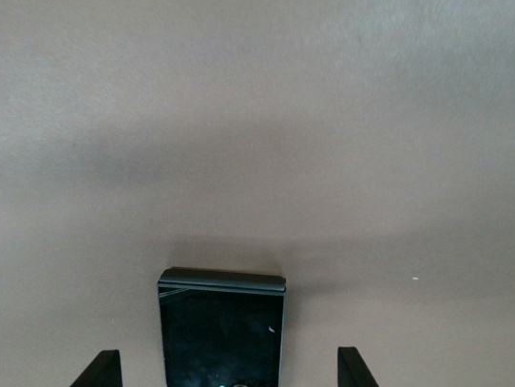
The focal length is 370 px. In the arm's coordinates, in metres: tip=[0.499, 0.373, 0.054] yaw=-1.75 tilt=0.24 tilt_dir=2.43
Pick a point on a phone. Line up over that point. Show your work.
Phone: at (220, 317)
Going straight down, the gripper lands at: (242, 308)
Offset right in the image ~ -0.012 m
Offset up in the image ~ -0.006 m
Image right, in the arm's axes = (cos(yaw), sin(yaw)) = (cos(-1.75), sin(-1.75)) = (-0.178, -0.984)
Image up, in the arm's axes = (-sin(yaw), cos(yaw)) = (0.984, -0.178)
Move = offset right * image right + offset up * image up = -0.012 * (-0.178, -0.984) + (-0.006) * (0.984, -0.178) = (-0.004, 0.013) m
Target = tip + move = (0.499, 0.373) + (-0.004, 0.013) = (0.495, 0.386) m
Distance to move = sqrt((-0.004)**2 + 0.013**2) = 0.014 m
Lined up before moving (within 0.02 m)? 0.014 < 0.02, so yes
